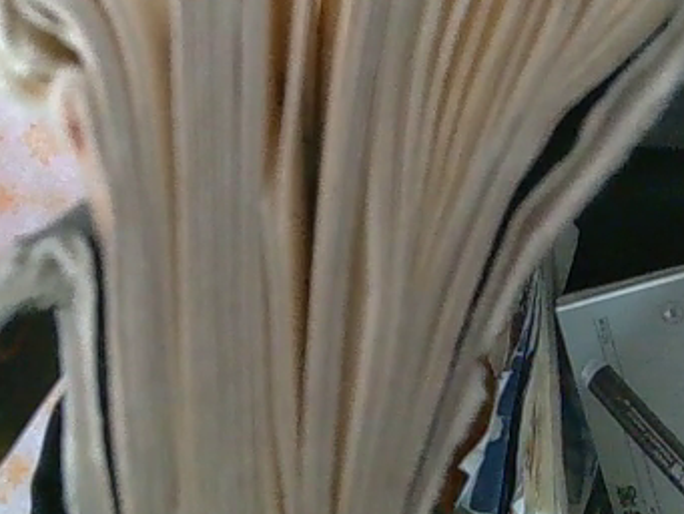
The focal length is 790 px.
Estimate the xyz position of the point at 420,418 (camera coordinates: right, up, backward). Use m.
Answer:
(0.006, -0.012, -0.060)

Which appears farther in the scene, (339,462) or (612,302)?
(612,302)

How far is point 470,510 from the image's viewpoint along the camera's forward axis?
0.317 meters

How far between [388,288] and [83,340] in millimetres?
23

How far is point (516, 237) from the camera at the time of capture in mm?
63

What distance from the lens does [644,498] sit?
0.998 feet

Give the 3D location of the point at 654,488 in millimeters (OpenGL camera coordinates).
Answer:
(117, -86, -302)

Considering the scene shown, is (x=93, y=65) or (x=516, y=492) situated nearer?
(x=93, y=65)

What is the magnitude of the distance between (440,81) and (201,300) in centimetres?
2.4

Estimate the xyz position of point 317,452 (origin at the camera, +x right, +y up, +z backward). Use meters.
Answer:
(-0.002, -0.014, -0.057)

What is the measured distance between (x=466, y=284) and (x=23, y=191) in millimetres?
860

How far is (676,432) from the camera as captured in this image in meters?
0.298

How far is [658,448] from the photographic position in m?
0.301

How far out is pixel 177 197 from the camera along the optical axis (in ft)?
0.188

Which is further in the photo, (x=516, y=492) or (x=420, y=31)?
(x=516, y=492)

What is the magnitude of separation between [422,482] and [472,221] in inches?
0.80

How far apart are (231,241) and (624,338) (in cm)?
28.3

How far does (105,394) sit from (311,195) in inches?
0.85

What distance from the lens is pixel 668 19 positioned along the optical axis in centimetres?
6.2

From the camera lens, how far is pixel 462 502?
0.318 metres

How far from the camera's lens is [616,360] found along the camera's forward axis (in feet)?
1.027
